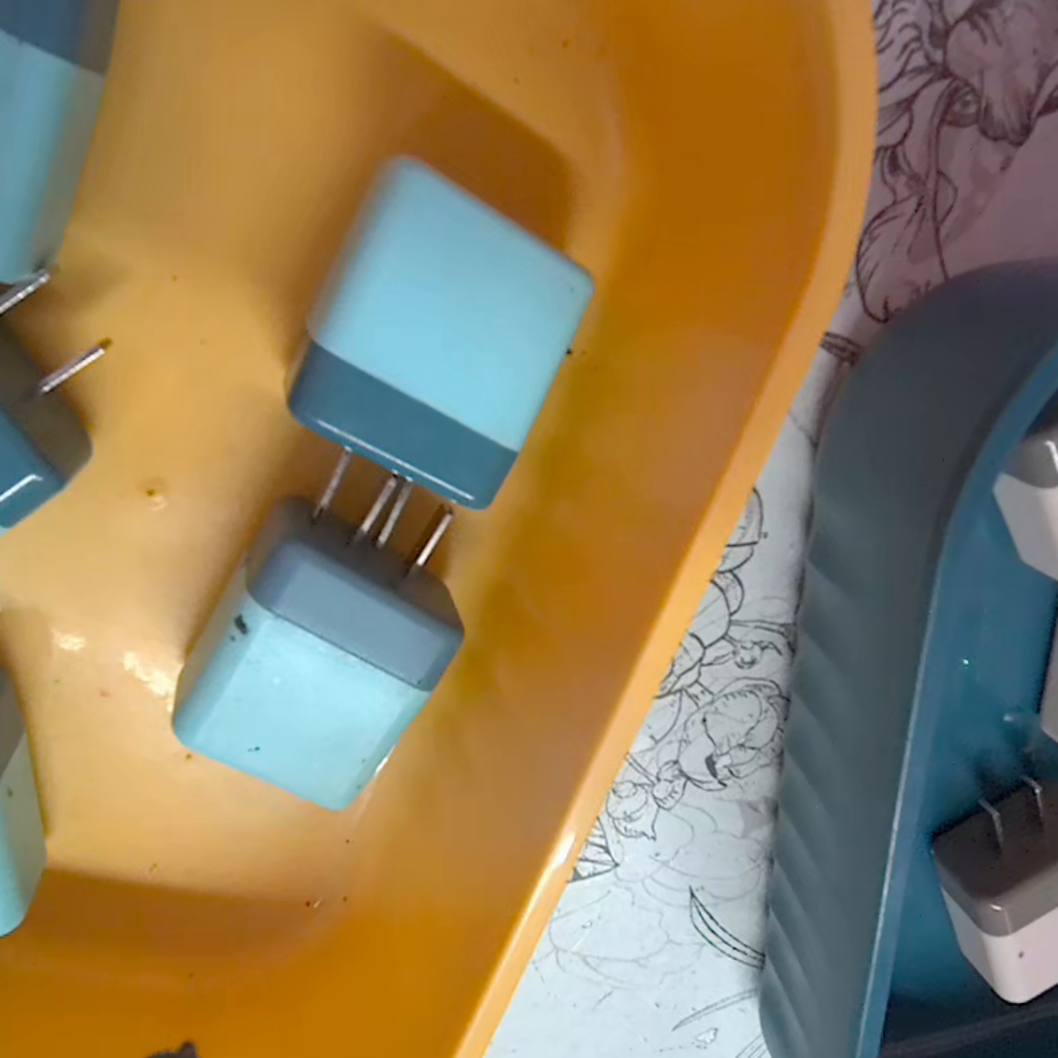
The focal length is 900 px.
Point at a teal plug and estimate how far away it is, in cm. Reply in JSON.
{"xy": [333, 635], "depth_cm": 16.9}
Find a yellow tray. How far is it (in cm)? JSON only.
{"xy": [565, 3], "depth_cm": 16.3}
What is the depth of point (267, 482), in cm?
18.4
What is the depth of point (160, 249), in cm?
16.5
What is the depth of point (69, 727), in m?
0.194
